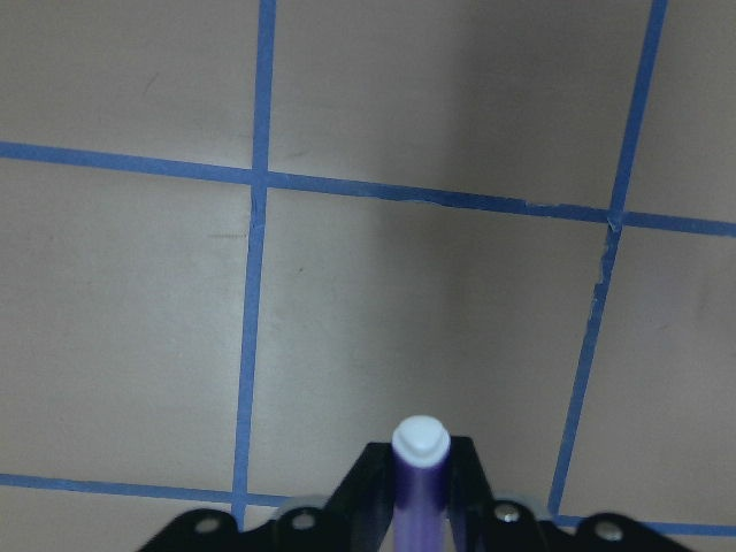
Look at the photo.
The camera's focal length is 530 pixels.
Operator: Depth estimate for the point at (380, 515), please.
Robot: roughly 4.4 inches
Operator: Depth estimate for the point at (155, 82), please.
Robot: roughly 13.0 inches
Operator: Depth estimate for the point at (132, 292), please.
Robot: roughly 14.2 inches
